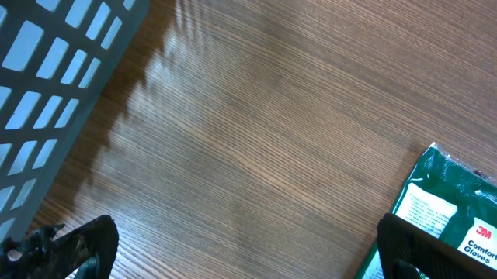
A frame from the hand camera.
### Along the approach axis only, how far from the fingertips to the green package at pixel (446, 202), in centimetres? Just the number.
12.8

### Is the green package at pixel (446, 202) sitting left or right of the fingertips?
right

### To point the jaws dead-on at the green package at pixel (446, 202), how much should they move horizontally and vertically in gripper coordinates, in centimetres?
19.9 right and 9.5 down

